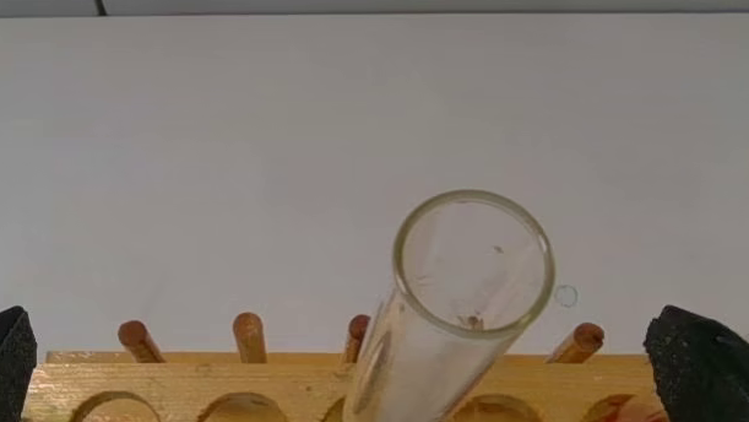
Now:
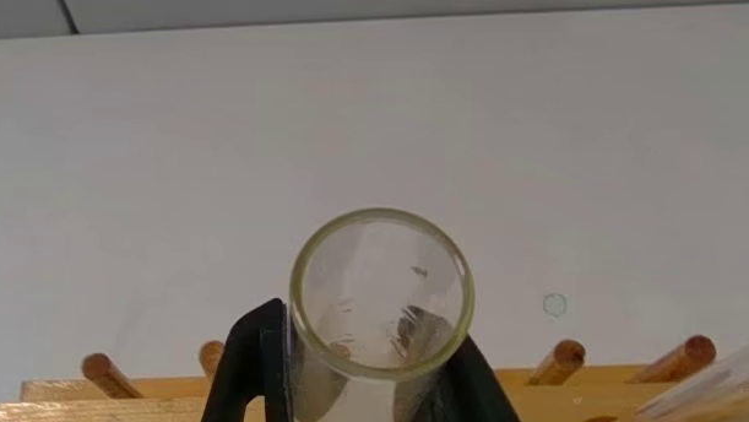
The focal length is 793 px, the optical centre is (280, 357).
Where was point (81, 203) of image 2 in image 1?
[105, 181]
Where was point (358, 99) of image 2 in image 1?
[379, 91]
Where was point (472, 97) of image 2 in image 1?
[490, 93]
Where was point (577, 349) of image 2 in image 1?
[596, 331]
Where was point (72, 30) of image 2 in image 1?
[101, 11]
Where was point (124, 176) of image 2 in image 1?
[148, 156]
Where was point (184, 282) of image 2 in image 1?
[205, 262]
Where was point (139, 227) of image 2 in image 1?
[162, 207]
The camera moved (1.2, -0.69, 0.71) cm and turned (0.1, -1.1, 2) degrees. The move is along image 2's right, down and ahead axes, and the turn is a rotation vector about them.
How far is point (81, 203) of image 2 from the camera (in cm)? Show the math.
Same point in image 1: (105, 181)
Lens distortion: small
Corrected for the turn = (105, 181) rotated by (-0.1, 1.1, -2) degrees = (115, 189)
Parallax in x = 115 - 81 = 34 px
Pixels from centre = 115 - 280 = -165 px
Depth = (focal length * move right - pixels from centre * move ahead) / parallax = (793 * 1.2 - (-165) * 0.71) / 34 = (951.6 - (-117.15)) / 34 = 1068.75 / 34 = 31.4 cm
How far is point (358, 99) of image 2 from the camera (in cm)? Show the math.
Same point in image 1: (379, 91)
Lens distortion: small
Corrected for the turn = (379, 91) rotated by (-0.1, 1.1, -2) degrees = (385, 88)
Parallax in x = 385 - 358 = 27 px
Pixels from centre = 385 - 280 = 105 px
Depth = (focal length * move right - pixels from centre * move ahead) / parallax = (793 * 1.2 - 105 * 0.71) / 27 = (951.6 - 74.55) / 27 = 877.05 / 27 = 32.5 cm
